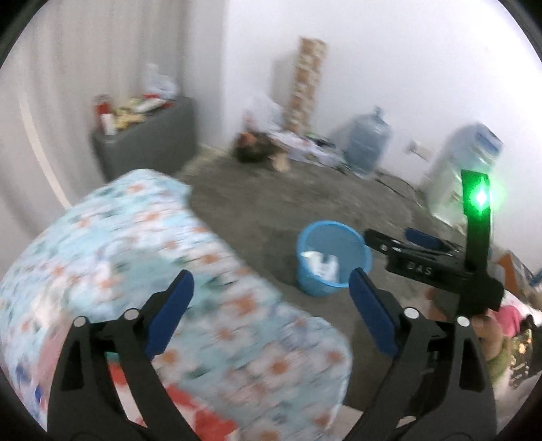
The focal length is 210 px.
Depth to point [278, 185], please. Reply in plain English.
Approximately 115.5 cm.
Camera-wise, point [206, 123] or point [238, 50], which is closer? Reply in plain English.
Point [238, 50] is closest.
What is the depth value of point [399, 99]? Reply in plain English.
101.6 cm or so.
